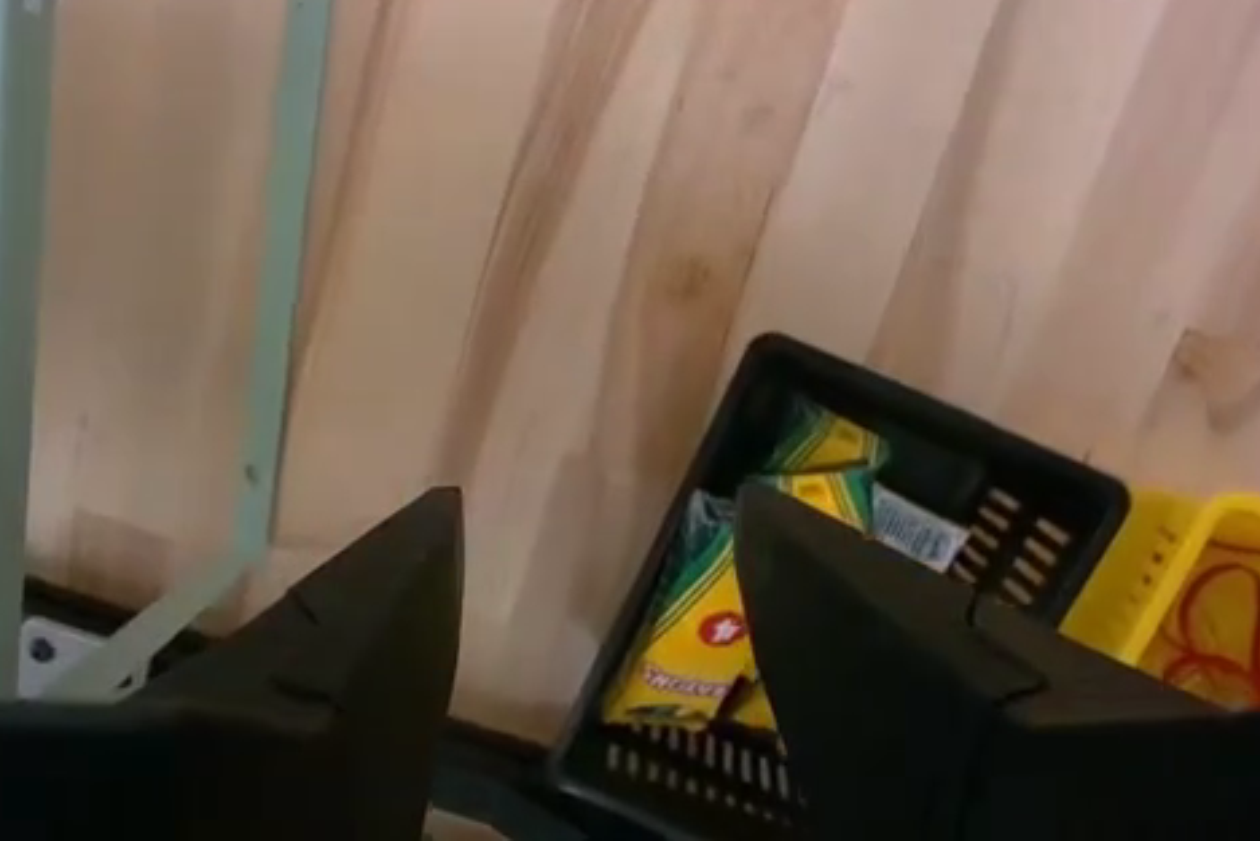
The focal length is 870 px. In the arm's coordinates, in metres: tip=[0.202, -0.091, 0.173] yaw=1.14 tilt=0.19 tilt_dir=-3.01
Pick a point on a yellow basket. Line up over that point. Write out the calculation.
Yellow basket: pixel (1226, 600)
Where the gripper would land: (616, 316)
Offset right in the picture ≈ 0.191 m
Offset up in the picture ≈ -0.085 m
Picture right, in the arm's axes = (cos(yaw), sin(yaw)) = (cos(1.14), sin(1.14)) = (0.418, 0.909)
Picture up, in the arm's axes = (-sin(yaw), cos(yaw)) = (-0.909, 0.418)
Move = offset right × picture right + offset up × picture up = 0.191 × (0.418, 0.909) + (-0.085) × (-0.909, 0.418) = (0.157, 0.138) m
Target = tip + move = (0.202, -0.091) + (0.157, 0.138) = (0.359, 0.047) m
Distance to move = √(0.157² + 0.138²) = 0.209 m
Lined up before the move (within 0.02 m)? 0.209 ≥ 0.02, so no
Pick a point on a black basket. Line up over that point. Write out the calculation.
Black basket: pixel (699, 785)
Where the gripper would land: (616, 316)
Offset right in the picture ≈ 0.029 m
Offset up in the picture ≈ -0.145 m
Picture right, in the arm's axes = (cos(yaw), sin(yaw)) = (cos(1.14), sin(1.14)) = (0.418, 0.909)
Picture up, in the arm's axes = (-sin(yaw), cos(yaw)) = (-0.909, 0.418)
Move = offset right × picture right + offset up × picture up = 0.029 × (0.418, 0.909) + (-0.145) × (-0.909, 0.418) = (0.144, -0.034) m
Target = tip + move = (0.202, -0.091) + (0.144, -0.034) = (0.346, -0.125) m
Distance to move = √(0.144² + (-0.034)²) = 0.148 m
Lined up before the move (within 0.02 m)? 0.148 ≥ 0.02, so no
